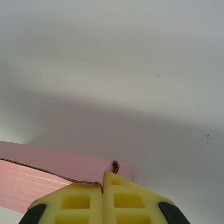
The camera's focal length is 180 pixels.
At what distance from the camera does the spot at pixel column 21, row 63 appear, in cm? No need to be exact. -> Maybe 30 cm.
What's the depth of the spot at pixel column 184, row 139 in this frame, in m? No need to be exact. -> The depth is 0.21 m.
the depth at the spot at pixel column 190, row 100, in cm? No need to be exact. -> The camera is 22 cm from the spot at pixel column 190, row 100.
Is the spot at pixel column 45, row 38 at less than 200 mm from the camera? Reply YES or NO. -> NO
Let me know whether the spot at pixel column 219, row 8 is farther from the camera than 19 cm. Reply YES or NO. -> YES
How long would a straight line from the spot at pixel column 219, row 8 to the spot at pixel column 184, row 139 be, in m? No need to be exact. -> Approximately 0.20 m.
